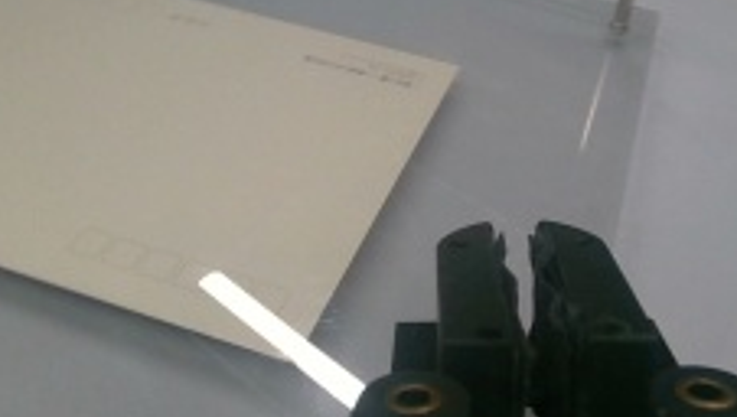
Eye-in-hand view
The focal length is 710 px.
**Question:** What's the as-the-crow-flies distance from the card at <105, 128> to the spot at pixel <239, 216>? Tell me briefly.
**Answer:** Looks like 6 cm.

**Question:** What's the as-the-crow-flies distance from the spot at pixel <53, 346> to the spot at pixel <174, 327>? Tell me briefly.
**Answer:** Looks like 3 cm.

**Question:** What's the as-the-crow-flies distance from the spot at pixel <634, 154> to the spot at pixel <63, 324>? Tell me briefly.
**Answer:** Looks like 19 cm.

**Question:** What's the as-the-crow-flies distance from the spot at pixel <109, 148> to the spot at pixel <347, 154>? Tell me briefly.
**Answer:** Looks like 7 cm.

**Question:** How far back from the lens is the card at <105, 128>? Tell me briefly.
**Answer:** Looks like 24 cm.

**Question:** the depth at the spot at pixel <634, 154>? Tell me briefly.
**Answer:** Approximately 24 cm.

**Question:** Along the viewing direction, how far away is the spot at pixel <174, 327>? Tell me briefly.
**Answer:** Somewhere near 19 cm.

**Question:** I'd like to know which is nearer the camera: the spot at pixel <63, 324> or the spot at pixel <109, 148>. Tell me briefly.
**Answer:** The spot at pixel <63, 324> is nearer the lens.

